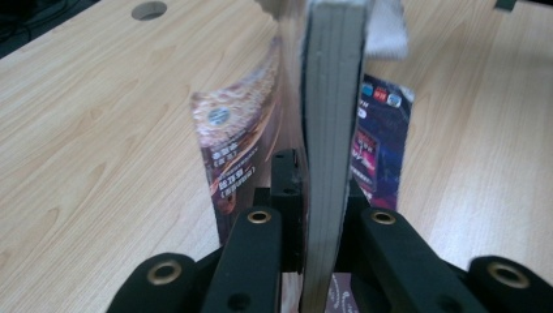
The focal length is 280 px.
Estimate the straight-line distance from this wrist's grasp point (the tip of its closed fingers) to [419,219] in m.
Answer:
0.151

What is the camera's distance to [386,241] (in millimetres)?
65

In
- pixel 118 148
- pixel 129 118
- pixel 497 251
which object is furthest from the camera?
pixel 129 118

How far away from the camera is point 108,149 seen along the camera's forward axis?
0.267 metres

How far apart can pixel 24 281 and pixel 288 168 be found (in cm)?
23.5

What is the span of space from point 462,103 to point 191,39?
1.043ft

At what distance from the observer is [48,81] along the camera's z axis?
0.323 meters

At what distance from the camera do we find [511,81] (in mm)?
295

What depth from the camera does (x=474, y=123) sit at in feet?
0.878

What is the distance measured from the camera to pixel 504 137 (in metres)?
0.257

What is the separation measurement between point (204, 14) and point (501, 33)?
37.7 cm

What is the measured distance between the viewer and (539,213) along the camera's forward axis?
21.7cm

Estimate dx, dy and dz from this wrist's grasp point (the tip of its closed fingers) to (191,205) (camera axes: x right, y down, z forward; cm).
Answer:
(-8.0, 3.3, 11.9)

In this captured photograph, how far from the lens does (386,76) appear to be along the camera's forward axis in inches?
12.09

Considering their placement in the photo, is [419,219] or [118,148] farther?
[118,148]

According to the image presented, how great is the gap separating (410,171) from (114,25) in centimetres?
41.0

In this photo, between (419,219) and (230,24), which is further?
(230,24)

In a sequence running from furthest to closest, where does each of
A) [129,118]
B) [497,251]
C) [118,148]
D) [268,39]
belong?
[268,39]
[129,118]
[118,148]
[497,251]

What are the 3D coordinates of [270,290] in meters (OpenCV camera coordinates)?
(-0.001, 0.024, 0.051)

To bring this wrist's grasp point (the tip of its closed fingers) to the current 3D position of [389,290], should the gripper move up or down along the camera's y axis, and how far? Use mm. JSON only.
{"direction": "down", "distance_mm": 19}

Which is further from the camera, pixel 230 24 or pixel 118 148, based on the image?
pixel 230 24

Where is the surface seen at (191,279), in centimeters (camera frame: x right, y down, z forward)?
(-1.7, 2.5, 5.7)

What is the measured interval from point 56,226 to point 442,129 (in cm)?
34.6

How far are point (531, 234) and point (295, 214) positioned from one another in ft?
0.750

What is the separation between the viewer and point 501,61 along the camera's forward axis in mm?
313

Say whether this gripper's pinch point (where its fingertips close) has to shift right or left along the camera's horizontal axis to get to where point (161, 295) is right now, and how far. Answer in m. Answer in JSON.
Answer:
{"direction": "left", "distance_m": 0.031}

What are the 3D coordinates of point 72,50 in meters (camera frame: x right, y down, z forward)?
(-0.258, -0.135, 0.354)
